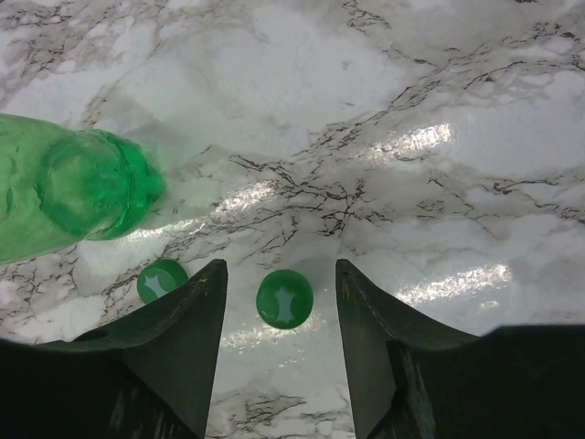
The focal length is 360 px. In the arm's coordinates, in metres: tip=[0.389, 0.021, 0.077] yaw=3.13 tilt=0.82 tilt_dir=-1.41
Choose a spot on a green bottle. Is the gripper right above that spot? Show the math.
Green bottle: at (74, 187)
Where the gripper would land: (303, 247)
Error right in the picture ≈ -0.081 m
Error up in the picture ≈ 0.035 m
Picture right, in the arm's axes = (cos(yaw), sin(yaw)) = (cos(3.13), sin(3.13)) = (-1.000, 0.012)
Picture up, in the arm's axes = (-sin(yaw), cos(yaw)) = (-0.012, -1.000)
Move = error right · picture right + error up · picture up = -0.081 · (-1.000, 0.012) + 0.035 · (-0.012, -1.000) = (0.081, -0.036) m
New position = tip + move = (0.389, 0.021) + (0.081, -0.036) = (0.470, -0.015) m
Length of the move = √(0.081² + (-0.036)²) = 0.089 m
Lined up (within 0.02 m)? 0.089 ≥ 0.02, so no
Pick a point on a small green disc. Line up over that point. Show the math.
Small green disc: at (285, 293)
Where the gripper would land: (303, 247)
Error right in the picture ≈ -0.005 m
Error up in the picture ≈ -0.019 m
Picture right, in the arm's axes = (cos(yaw), sin(yaw)) = (cos(3.13), sin(3.13)) = (-1.000, 0.012)
Picture up, in the arm's axes = (-sin(yaw), cos(yaw)) = (-0.012, -1.000)
Move = error right · picture right + error up · picture up = -0.005 · (-1.000, 0.012) + (-0.019) · (-0.012, -1.000) = (0.005, 0.019) m
New position = tip + move = (0.389, 0.021) + (0.005, 0.019) = (0.394, 0.040) m
Length of the move = √(0.005² + 0.019²) = 0.01965 m
Lined up before moving (within 0.02 m)? 0.01965 < 0.02, so yes
